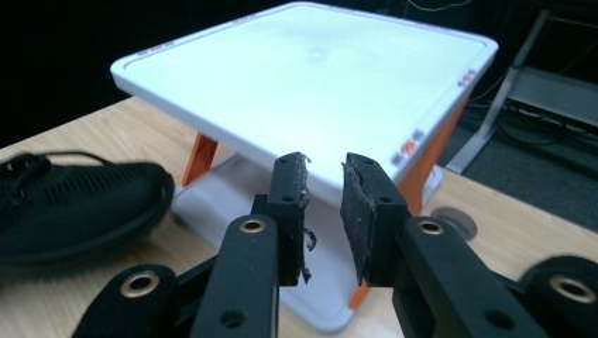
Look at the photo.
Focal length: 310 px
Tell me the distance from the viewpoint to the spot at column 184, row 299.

0.06 m

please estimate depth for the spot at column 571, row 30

1.22 m

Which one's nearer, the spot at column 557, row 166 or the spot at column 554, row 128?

The spot at column 557, row 166

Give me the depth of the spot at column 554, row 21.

1.23 m

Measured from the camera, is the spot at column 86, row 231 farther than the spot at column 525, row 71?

No

